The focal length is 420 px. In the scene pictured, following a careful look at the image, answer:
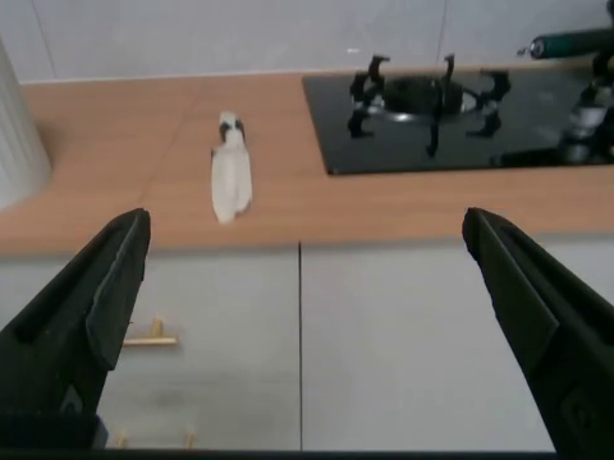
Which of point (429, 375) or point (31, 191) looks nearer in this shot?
point (31, 191)

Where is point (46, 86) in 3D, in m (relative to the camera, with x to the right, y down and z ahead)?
(-0.455, -0.252, 0.689)

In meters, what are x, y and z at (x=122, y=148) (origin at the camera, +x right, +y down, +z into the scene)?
(-0.220, -0.096, 0.477)

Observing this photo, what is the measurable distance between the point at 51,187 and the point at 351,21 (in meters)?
0.659

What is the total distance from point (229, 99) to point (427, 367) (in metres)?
0.470

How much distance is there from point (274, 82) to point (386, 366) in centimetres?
47.2

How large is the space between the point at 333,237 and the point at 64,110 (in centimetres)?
46.2

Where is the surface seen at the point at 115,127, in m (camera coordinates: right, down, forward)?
(-0.252, -0.136, 0.528)

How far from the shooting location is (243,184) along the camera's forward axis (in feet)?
1.255

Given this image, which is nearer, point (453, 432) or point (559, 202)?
point (559, 202)

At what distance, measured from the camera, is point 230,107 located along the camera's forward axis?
58.8 cm

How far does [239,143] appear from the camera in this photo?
1.435 ft

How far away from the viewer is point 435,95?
0.593m

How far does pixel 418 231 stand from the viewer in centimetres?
39.4

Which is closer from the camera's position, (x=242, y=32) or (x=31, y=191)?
(x=31, y=191)

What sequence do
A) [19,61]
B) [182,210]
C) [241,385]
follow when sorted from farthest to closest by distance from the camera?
[19,61], [241,385], [182,210]

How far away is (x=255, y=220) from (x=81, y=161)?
0.233m

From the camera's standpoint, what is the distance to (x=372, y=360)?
529mm

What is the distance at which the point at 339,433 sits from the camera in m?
0.632

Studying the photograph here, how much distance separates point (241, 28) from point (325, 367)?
0.666 metres

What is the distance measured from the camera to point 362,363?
0.531 m

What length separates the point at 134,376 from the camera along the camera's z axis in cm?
50.8

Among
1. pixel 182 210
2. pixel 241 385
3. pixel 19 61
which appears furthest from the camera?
pixel 19 61
